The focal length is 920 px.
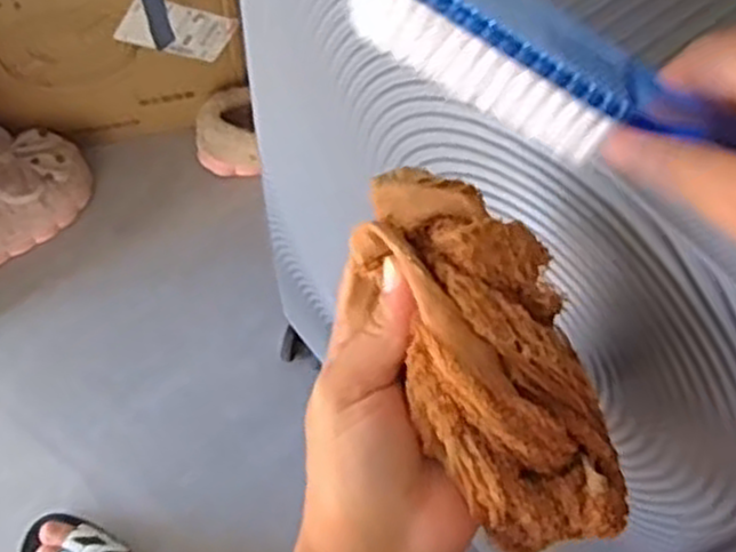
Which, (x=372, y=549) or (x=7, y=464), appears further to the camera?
(x=7, y=464)

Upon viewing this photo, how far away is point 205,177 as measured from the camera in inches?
53.31

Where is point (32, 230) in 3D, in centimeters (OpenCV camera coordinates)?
(-47.7, -6.5, 131.0)

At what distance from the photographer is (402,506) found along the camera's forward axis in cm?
34.1

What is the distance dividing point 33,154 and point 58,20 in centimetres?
22.6

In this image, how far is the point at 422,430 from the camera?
33.5 centimetres

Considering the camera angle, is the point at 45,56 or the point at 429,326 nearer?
the point at 429,326

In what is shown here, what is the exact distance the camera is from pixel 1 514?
3.851 feet

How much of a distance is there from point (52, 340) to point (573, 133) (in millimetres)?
1084

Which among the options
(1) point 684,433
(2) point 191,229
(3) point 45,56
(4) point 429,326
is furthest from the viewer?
(2) point 191,229

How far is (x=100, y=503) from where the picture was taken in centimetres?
117.3

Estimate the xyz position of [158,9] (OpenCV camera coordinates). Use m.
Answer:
(-0.239, -0.303, 1.049)

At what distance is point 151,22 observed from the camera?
106.4cm

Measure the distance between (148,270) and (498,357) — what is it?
1024 millimetres

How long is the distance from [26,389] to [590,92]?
1102mm

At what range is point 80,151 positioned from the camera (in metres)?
1.35

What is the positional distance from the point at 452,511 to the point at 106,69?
1030 mm

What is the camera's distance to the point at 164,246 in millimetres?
1303

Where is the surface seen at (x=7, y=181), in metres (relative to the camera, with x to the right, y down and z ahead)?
(-0.479, -0.126, 1.226)

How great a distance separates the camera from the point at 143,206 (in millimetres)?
1356

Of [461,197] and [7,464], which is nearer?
[461,197]

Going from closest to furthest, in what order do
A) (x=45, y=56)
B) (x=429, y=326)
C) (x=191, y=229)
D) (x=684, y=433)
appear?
(x=429, y=326)
(x=684, y=433)
(x=45, y=56)
(x=191, y=229)

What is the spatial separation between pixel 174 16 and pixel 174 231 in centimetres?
30.3
